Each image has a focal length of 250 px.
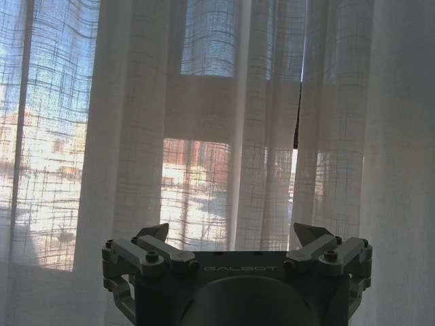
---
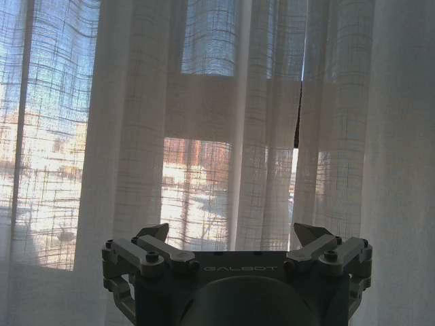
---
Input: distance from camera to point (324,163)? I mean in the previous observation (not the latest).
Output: ~963 millimetres
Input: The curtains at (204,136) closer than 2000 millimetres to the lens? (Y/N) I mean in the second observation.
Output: Y
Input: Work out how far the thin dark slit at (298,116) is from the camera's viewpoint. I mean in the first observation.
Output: ~1056 millimetres
